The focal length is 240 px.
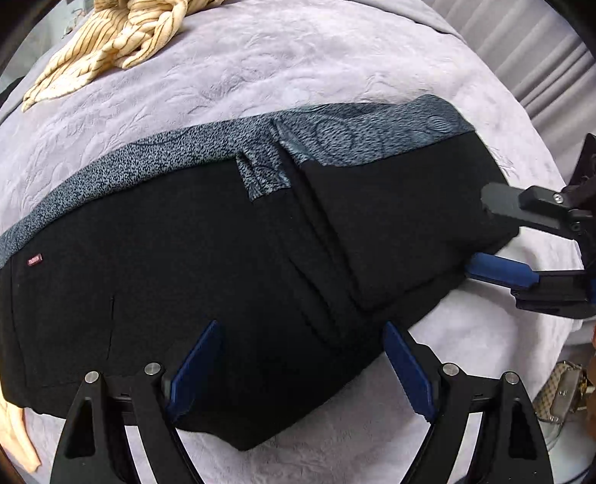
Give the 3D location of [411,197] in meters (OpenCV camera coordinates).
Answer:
(0.090, -0.037, 0.172)

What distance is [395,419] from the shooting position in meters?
0.12

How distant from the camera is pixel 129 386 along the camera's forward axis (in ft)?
0.18

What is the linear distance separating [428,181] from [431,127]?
0.284ft

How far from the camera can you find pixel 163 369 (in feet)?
0.22

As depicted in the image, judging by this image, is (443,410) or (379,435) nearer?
(443,410)

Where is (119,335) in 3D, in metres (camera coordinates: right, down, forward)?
(-0.119, 0.060, 0.114)

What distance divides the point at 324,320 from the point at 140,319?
0.12 metres

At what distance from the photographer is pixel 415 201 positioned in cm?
17.1

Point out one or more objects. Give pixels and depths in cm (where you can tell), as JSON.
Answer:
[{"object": "black pants", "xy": [208, 271], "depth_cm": 13.6}, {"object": "striped beige garment", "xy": [120, 37]}, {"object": "grey patterned band", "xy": [120, 172]}, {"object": "bed", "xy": [231, 68], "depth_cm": 20.0}, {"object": "small red label", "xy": [34, 259]}]

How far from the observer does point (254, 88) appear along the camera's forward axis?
199mm

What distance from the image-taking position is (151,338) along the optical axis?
0.386ft

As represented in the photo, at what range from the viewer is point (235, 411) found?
4.38 inches

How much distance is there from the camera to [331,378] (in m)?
0.12

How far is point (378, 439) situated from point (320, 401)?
0.06 meters

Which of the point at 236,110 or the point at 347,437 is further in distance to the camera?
the point at 236,110

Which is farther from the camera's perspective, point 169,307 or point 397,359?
point 169,307

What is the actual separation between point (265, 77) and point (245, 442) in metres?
0.32
